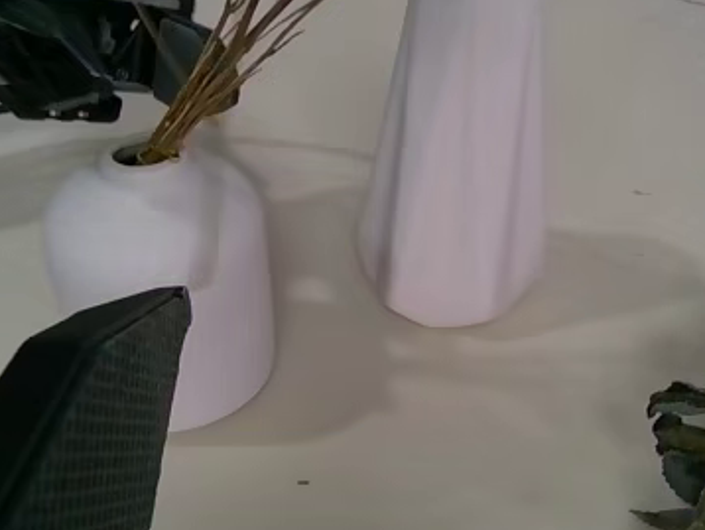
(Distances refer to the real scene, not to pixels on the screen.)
The spot at (448,121) from the spot at (351,505), distance? That's roughly 13.6 cm.
Say the depth of the spot at (302,353). Roughly 31.6 cm from the viewpoint.
Estimate the distance that separates the spot at (538,412) and the spot at (363,517). Around 8.0 cm, point to point.
Find the depth of the spot at (351,505). Looks like 26.5 cm.
